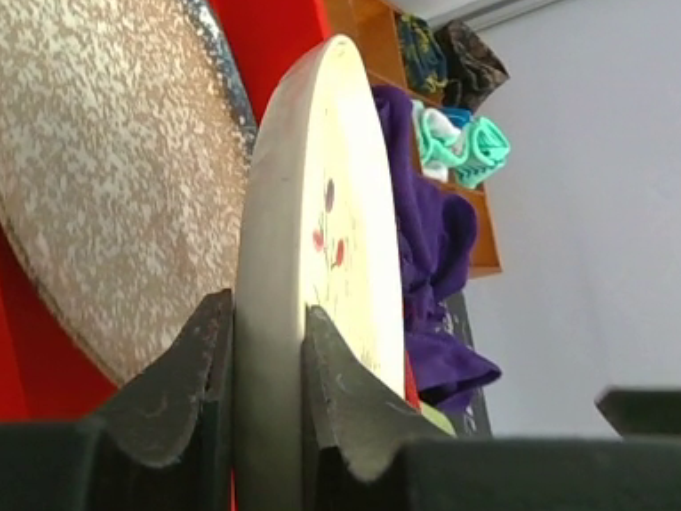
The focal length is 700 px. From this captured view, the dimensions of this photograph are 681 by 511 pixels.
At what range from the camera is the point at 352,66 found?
0.707ft

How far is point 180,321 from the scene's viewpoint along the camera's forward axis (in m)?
0.341

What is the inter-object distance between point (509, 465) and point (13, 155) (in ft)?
0.836

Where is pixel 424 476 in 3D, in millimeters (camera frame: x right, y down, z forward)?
(4, 11, 37)

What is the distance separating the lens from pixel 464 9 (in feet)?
2.658

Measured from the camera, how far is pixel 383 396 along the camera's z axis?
0.094 metres

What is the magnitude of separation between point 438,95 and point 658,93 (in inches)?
8.83

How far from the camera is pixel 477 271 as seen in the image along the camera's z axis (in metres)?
0.727

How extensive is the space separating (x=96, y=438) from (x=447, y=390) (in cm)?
54.8

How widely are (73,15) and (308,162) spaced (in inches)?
8.92

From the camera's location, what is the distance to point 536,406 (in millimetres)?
795

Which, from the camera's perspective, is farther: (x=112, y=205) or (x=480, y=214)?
(x=480, y=214)

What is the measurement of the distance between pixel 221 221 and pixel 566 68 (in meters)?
0.509

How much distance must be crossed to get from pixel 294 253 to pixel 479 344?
72.4 centimetres

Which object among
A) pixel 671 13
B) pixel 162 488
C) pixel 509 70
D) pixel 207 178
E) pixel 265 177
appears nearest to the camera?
pixel 162 488

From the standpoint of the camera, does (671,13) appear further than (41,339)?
Yes

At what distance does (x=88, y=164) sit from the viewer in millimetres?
294

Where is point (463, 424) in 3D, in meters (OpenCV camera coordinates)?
(0.121, 0.168, 0.711)

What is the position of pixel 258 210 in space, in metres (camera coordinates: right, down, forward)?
(-0.016, -0.008, 0.131)

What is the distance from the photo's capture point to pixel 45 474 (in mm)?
33

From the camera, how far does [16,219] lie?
236 mm

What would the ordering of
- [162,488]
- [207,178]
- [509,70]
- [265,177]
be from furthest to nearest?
[509,70] > [207,178] > [265,177] > [162,488]

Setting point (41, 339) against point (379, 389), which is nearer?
point (379, 389)
